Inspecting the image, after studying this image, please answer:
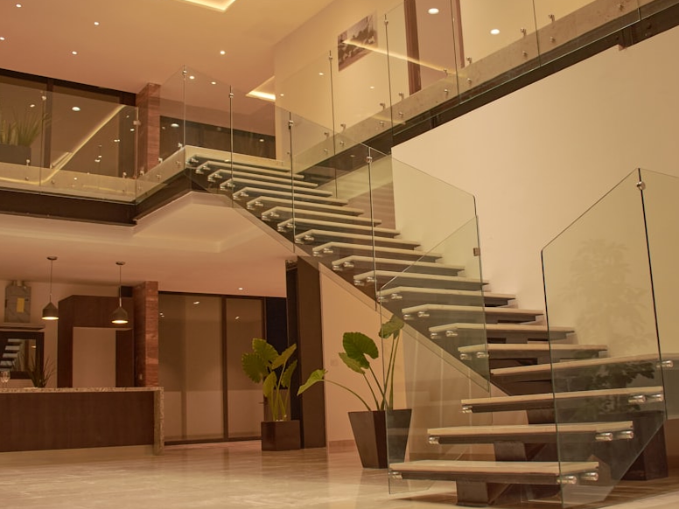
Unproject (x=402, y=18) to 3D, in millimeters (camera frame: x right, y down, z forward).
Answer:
(736, -2771, 9008)

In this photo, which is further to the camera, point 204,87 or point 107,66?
point 107,66

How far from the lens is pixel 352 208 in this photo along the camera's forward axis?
716 cm

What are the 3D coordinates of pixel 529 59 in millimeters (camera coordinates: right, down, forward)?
(1856, -1898, 7432)

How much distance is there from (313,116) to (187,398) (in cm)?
776

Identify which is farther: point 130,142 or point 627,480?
point 130,142

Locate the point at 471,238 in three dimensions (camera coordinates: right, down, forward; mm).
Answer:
(956, -117, 5539)

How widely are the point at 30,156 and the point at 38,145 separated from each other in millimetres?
179

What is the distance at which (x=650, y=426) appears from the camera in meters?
4.07

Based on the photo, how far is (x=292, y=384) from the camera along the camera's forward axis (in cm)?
1208

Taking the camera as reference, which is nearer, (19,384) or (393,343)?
(393,343)

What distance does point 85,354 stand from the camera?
14.1m

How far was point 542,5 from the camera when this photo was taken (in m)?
7.24

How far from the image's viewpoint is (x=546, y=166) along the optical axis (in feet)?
23.4

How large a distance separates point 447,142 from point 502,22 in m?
1.41

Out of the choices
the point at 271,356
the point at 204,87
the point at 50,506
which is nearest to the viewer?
the point at 50,506

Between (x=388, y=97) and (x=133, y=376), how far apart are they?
7448 mm

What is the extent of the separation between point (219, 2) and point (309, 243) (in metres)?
6.22

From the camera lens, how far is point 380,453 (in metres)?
7.27

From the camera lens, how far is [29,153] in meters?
10.1

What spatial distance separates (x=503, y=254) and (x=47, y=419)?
281 inches

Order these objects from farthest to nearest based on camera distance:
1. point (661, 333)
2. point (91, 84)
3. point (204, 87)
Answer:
point (91, 84) → point (204, 87) → point (661, 333)

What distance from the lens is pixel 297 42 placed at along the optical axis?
1278 cm
